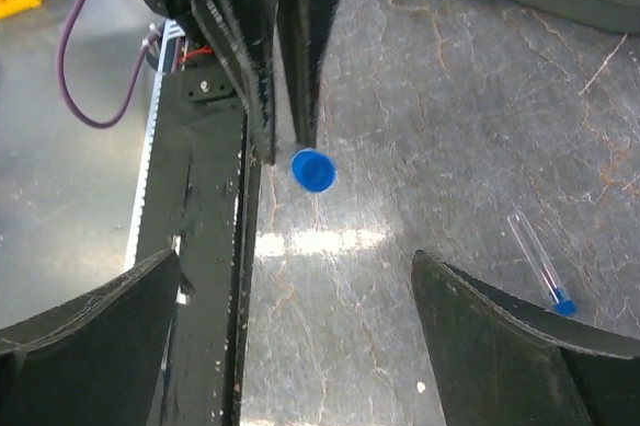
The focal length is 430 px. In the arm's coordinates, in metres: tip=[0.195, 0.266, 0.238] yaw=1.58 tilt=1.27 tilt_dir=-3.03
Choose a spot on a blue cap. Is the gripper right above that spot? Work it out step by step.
Blue cap: pixel (313, 169)
Spot straight below the gripper: (381, 328)
Offset right in the image: about 0.014 m, ignoring height (the point only appears left of the landing spot because of the viewpoint)
Offset up in the image: about 0.023 m
Image right, in the arm's axes = (cos(yaw), sin(yaw)) = (cos(1.58), sin(1.58)) = (-0.009, 1.000)
Image up, in the arm's axes = (-sin(yaw), cos(yaw)) = (-1.000, -0.009)
Move = offset right * image right + offset up * image up = 0.014 * (-0.009, 1.000) + 0.023 * (-1.000, -0.009) = (-0.023, 0.014) m
New position = tip + move = (0.195, 0.266) + (-0.023, 0.014) = (0.172, 0.280) m
Length of the move = sqrt((-0.023)^2 + 0.014^2) = 0.027 m
Lined up (within 0.02 m)? 0.027 >= 0.02, so no
